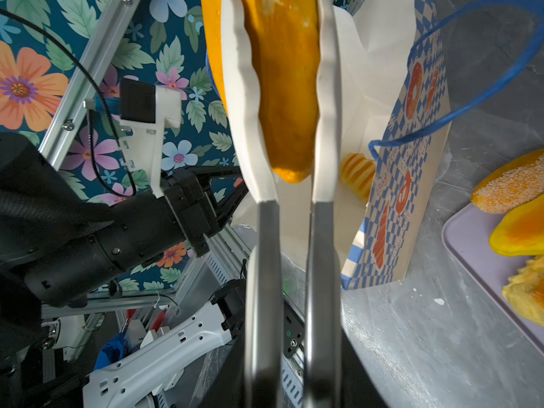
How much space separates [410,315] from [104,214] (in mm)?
433

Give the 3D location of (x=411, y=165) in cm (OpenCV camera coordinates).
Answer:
(16.0, -4.2, 24.9)

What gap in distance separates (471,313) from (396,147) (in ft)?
0.973

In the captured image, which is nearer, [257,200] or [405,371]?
[257,200]

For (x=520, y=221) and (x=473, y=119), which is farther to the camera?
(x=473, y=119)

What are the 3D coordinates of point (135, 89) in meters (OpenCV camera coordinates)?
(-0.110, -0.087, 0.193)

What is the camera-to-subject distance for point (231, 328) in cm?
40.1

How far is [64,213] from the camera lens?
0.510 feet

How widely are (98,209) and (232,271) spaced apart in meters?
0.479

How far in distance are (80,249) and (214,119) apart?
454 mm

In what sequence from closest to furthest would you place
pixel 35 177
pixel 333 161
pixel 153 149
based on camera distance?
1. pixel 333 161
2. pixel 35 177
3. pixel 153 149

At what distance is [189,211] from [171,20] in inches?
16.59

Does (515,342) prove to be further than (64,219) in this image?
Yes

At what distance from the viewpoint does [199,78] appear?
0.516 m

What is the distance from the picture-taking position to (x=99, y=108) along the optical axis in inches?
17.16

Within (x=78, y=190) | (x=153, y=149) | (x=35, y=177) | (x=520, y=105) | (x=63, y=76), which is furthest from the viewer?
(x=78, y=190)

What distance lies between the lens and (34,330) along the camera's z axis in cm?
19.0

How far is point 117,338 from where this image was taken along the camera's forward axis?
727 mm

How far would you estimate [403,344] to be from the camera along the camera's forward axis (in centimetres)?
36.6

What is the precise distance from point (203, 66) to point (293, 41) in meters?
0.501

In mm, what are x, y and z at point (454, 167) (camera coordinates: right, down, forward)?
(313, -59, 366)

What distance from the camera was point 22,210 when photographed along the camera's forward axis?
0.142m

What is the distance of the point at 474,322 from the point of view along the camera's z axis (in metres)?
0.317
